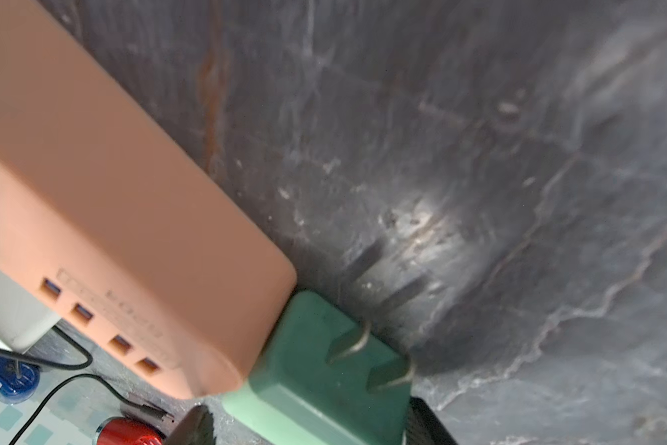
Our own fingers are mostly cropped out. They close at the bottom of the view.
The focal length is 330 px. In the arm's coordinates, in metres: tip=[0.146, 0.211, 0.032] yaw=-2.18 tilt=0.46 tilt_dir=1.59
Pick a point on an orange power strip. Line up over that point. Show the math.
Orange power strip: at (42, 186)
Spot straight below the gripper: (308, 433)
Error right in the picture ≈ -0.056 m
Error up in the picture ≈ 0.065 m
Picture right, in the arm's axes = (cos(yaw), sin(yaw)) = (cos(-2.18), sin(-2.18)) = (-0.572, -0.820)
Picture up, in the arm's axes = (-sin(yaw), cos(yaw)) = (0.820, -0.572)
Move = error right × picture right + error up × picture up = -0.056 × (-0.572, -0.820) + 0.065 × (0.820, -0.572) = (0.085, 0.009) m
New position = tip + move = (0.146, 0.211) + (0.085, 0.009) = (0.231, 0.220) m
Distance to move = √(0.085² + 0.009²) = 0.085 m
Lined up before the move (within 0.02 m)? 0.085 ≥ 0.02, so no
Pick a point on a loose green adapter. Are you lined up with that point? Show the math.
Loose green adapter: at (322, 383)
Spot straight below the gripper: (308, 433)
Error right in the picture ≈ 0.002 m
Error up in the picture ≈ 0.022 m
Picture right, in the arm's axes = (cos(yaw), sin(yaw)) = (cos(-2.18), sin(-2.18)) = (-0.572, -0.820)
Picture up, in the arm's axes = (-sin(yaw), cos(yaw)) = (0.820, -0.572)
Move = error right × picture right + error up × picture up = 0.002 × (-0.572, -0.820) + 0.022 × (0.820, -0.572) = (0.017, -0.014) m
New position = tip + move = (0.146, 0.211) + (0.017, -0.014) = (0.163, 0.197) m
Distance to move = √(0.017² + (-0.014)²) = 0.022 m
Lined up (within 0.02 m)? 0.022 ≥ 0.02, so no
